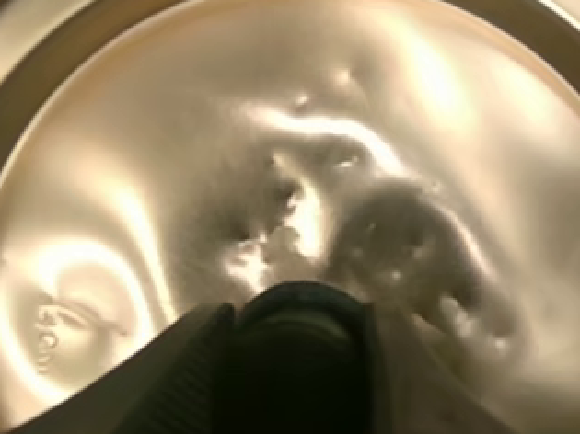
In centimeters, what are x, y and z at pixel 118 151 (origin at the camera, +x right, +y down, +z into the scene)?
(-3.5, -1.4, 15.4)

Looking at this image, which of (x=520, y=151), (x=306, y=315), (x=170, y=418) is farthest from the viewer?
(x=520, y=151)

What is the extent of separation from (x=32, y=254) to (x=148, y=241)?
0.03 m

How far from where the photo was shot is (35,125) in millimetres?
156

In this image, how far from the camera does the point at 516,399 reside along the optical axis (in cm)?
14.2

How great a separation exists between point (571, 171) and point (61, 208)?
106 mm

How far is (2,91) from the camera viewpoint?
149mm

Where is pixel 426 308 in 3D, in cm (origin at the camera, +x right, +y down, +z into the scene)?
(2.8, 1.9, 14.6)

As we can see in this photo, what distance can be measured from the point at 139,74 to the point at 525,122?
81 mm

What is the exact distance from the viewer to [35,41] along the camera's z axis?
5.72 inches

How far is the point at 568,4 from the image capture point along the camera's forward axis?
0.13 metres

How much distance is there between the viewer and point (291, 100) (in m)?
0.15

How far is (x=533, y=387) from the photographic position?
0.14 meters

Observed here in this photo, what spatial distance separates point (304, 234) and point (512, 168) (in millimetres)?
45

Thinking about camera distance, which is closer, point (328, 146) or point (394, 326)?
point (394, 326)

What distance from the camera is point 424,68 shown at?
0.470ft

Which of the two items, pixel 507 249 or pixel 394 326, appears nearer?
pixel 394 326

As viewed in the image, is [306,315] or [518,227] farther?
[518,227]

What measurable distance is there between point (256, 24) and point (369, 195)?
42 millimetres

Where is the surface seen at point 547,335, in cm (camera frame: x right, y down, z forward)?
(5.2, 2.4, 14.3)

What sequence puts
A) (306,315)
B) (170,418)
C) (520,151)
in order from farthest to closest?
(520,151), (306,315), (170,418)

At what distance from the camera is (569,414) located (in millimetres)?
141

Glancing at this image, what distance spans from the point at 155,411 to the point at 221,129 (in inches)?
2.87
